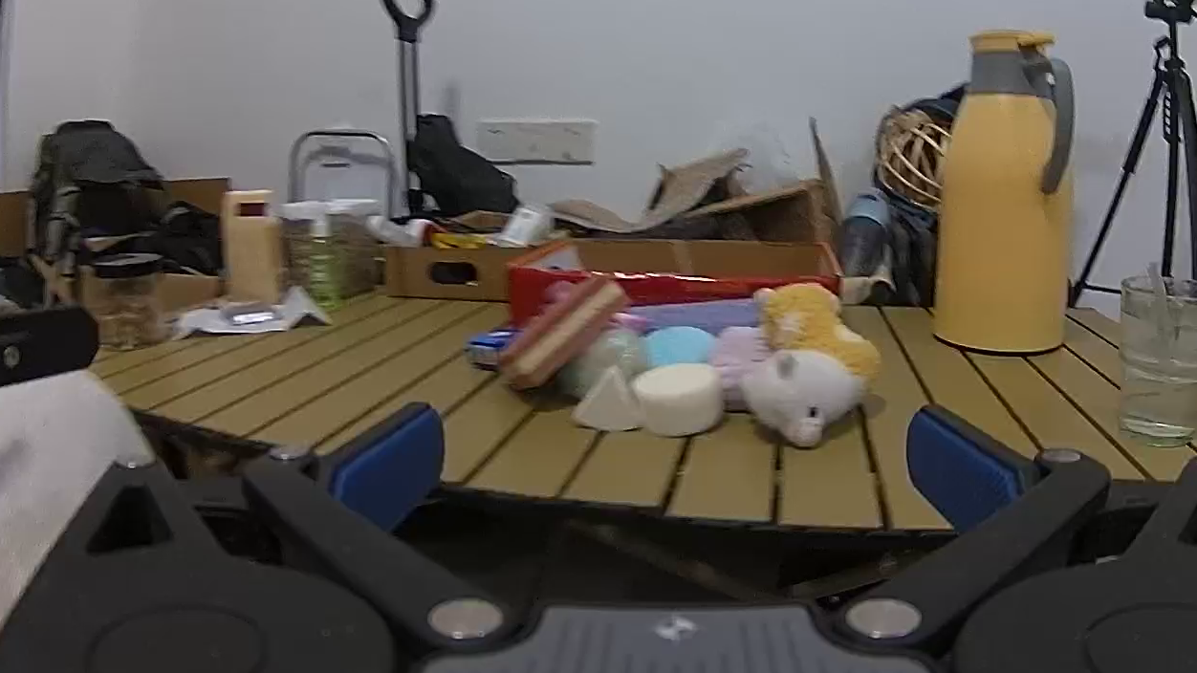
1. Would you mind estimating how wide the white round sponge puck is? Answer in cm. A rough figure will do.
6
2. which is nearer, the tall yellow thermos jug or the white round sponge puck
white round sponge puck
